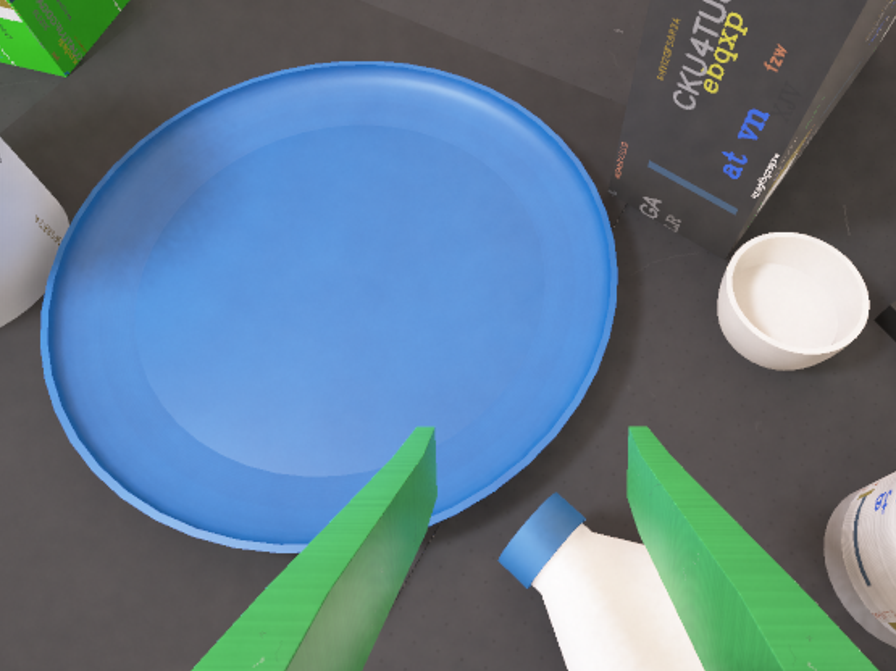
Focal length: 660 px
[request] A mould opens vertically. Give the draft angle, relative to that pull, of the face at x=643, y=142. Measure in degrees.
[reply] 0 degrees.
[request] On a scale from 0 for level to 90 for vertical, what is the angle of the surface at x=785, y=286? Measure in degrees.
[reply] 0 degrees.
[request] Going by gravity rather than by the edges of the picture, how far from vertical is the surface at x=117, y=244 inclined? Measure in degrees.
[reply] 73 degrees.
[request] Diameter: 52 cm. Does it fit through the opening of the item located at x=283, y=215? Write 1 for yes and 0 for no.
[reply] 0
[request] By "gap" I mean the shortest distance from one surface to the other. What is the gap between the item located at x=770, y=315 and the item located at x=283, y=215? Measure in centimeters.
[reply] 4 cm.
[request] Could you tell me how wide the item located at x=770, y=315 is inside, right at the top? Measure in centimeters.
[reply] 5 cm.
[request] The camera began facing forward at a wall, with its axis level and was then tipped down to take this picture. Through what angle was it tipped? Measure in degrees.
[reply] 63 degrees.
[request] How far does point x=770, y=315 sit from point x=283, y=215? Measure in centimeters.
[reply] 23 cm.
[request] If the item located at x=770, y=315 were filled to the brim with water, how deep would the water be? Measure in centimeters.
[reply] 2 cm.
